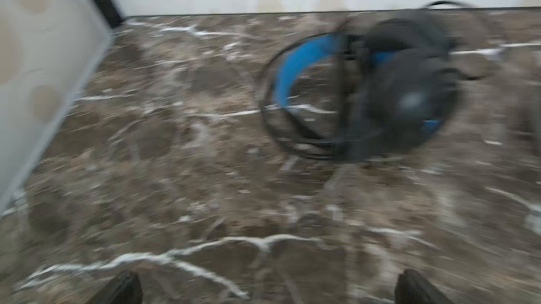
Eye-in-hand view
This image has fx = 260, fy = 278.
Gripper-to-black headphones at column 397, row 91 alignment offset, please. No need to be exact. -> Right by 121 mm, up by 18 mm
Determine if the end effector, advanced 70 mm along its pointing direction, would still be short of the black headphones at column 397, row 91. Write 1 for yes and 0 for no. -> 1
